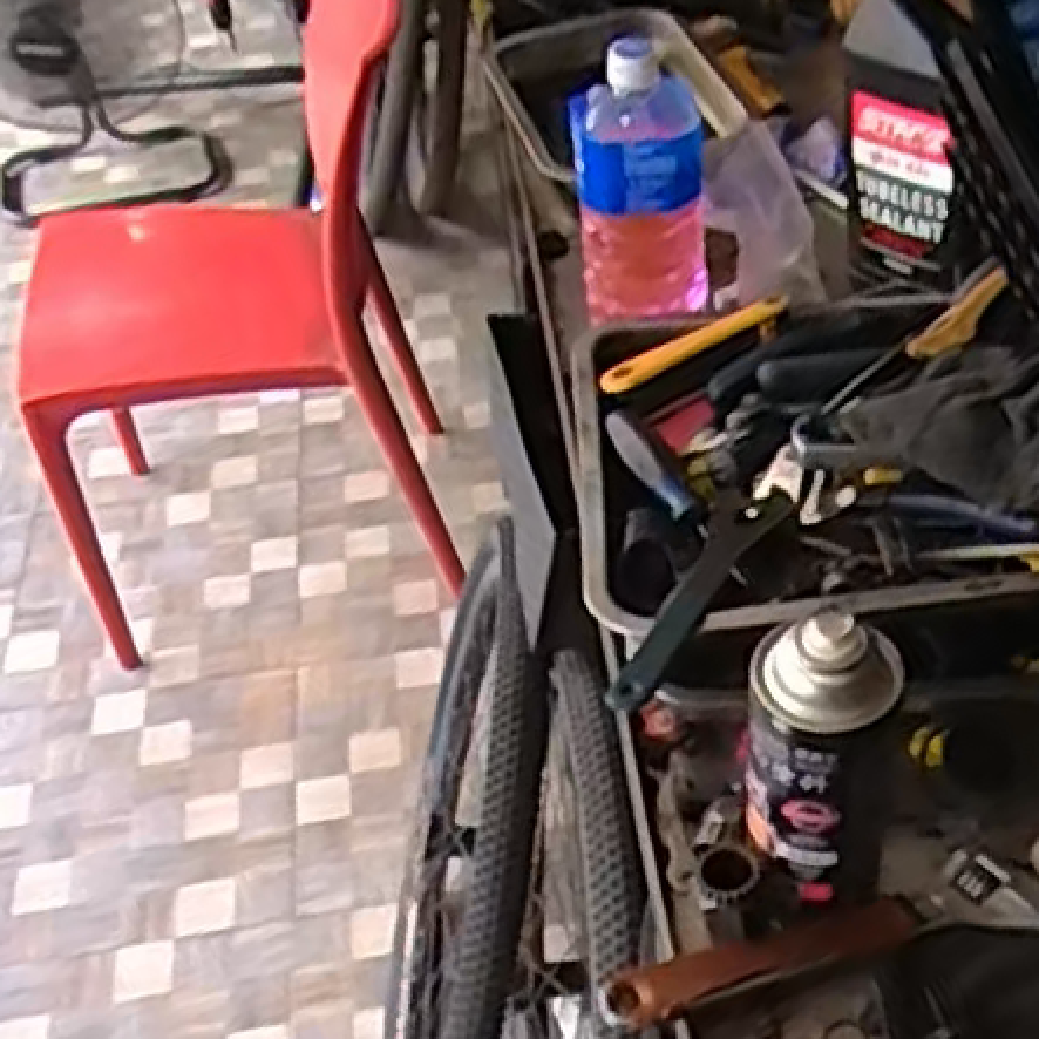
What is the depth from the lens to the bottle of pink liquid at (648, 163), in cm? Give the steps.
Edge pixels: (628, 34), (653, 320)
Physical span across the view ≈ 18.9 cm
Span in pixels = sqrt((653 - 628)^2 + (320 - 34)^2) = 287 px
Focal length ≈ 1400 px
Depth = focal length * physical span / span in pixels = 1400 * 18.9 / 287 = 92.2 cm
